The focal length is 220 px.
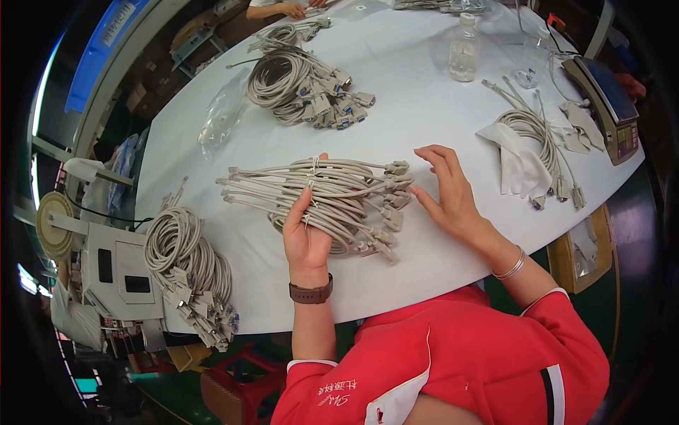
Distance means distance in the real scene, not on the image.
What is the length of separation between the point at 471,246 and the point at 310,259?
235 mm

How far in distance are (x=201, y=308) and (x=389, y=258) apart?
14.85 inches

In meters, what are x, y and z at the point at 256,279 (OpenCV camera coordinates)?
(-0.202, 0.152, 0.437)

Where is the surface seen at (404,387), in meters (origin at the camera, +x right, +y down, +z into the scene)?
(0.051, 0.158, 0.144)

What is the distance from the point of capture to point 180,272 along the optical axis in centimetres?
31.1

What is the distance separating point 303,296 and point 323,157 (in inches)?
7.89

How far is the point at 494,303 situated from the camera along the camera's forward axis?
0.414 m

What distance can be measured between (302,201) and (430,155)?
18.6 centimetres

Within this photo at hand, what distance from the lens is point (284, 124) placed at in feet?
1.601

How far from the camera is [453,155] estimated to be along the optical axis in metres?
0.280

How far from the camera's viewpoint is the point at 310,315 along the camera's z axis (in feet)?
0.991

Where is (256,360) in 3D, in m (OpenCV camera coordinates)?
(-0.470, 0.770, 0.857)

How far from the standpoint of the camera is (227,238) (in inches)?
18.64

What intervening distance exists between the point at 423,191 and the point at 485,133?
197 millimetres

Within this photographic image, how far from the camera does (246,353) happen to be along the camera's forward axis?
909mm

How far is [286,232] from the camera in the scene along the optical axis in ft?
0.908

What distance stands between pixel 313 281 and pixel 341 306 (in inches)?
4.28

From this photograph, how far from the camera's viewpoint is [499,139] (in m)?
0.318
